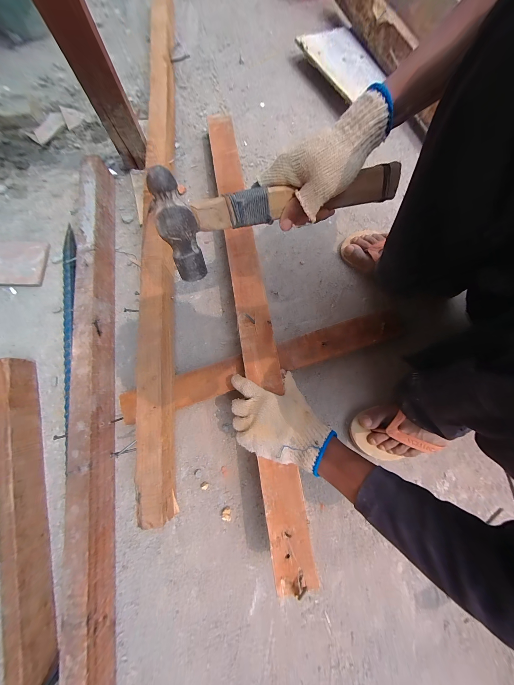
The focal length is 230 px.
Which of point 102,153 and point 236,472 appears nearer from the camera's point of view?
point 236,472

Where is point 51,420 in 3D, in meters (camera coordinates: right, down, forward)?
(-0.370, 0.141, 0.418)

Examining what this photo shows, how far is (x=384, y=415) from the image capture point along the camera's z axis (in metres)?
0.390

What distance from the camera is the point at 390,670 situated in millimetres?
343

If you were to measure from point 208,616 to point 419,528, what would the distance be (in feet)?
1.235

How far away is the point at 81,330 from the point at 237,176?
16.78 inches

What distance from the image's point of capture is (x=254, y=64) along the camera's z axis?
2.065 ft

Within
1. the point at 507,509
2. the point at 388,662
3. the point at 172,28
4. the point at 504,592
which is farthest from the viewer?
the point at 172,28

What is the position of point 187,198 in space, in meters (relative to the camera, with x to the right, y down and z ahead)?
(-0.154, -0.322, 0.517)

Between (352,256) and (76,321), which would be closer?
(76,321)

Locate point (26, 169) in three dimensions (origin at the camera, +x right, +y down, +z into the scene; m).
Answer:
(-0.515, -0.386, 0.518)

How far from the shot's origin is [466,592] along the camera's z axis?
0.182m

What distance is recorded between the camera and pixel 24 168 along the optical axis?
1.698 ft

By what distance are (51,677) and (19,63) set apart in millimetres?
1236

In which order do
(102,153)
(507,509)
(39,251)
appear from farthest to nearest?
1. (102,153)
2. (39,251)
3. (507,509)

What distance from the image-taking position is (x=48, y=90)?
22.61 inches

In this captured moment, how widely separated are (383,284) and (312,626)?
1.858ft

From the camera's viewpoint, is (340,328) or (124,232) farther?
(124,232)

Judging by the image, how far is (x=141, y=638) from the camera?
1.159 feet

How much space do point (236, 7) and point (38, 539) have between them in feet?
4.417

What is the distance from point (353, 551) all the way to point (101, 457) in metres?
0.436

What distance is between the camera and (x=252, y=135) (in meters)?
0.559

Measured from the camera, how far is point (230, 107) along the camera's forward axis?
0.583 m
